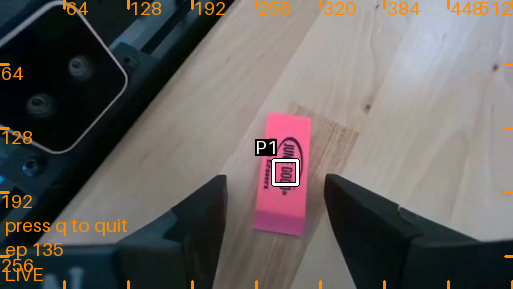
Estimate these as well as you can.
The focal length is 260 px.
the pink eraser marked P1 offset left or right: right: 2 millimeters
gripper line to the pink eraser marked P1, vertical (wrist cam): up: 7 millimeters
